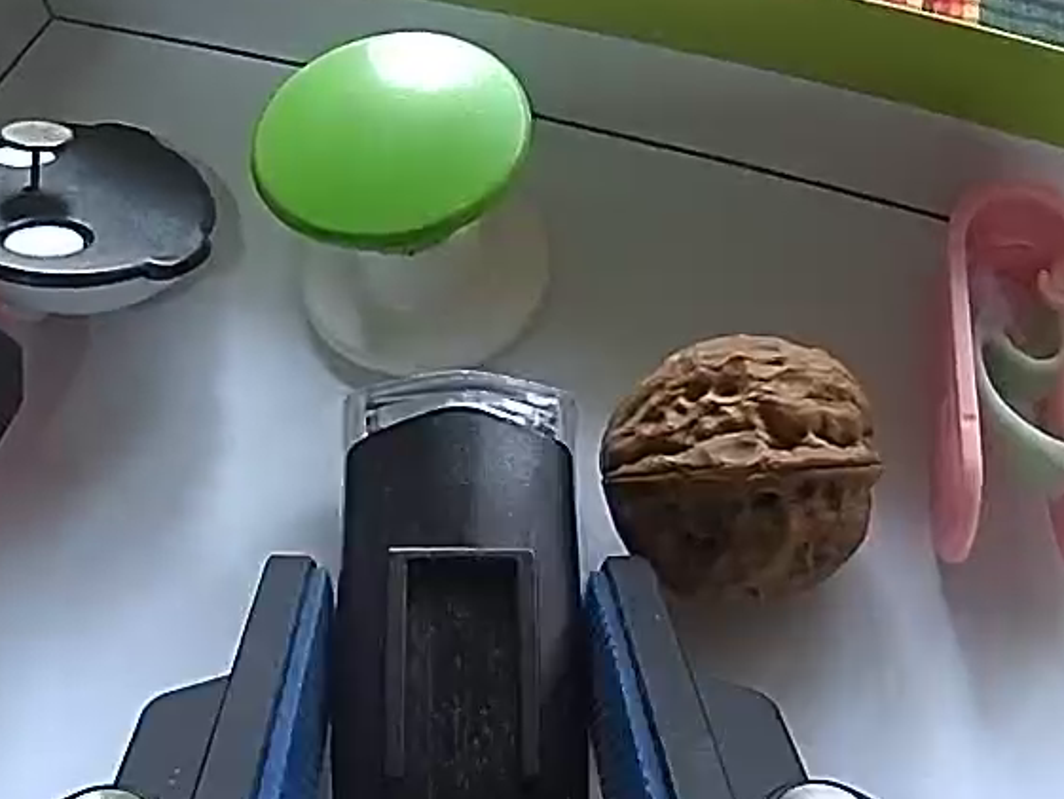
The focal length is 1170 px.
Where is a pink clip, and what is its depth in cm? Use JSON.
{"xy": [1027, 257], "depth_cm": 13.0}
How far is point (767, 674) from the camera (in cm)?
12.3
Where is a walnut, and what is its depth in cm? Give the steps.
Pixel: (742, 464)
Edge pixels: (602, 468), (880, 468)
Span in the image = 880 - 602 = 278 px
Real span ≈ 2.9 cm
Distance from the camera = focal length × real span / span in the image = 1170 × 2.9 / 278 = 12.2 cm
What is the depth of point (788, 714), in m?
0.120
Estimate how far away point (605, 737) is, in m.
0.099
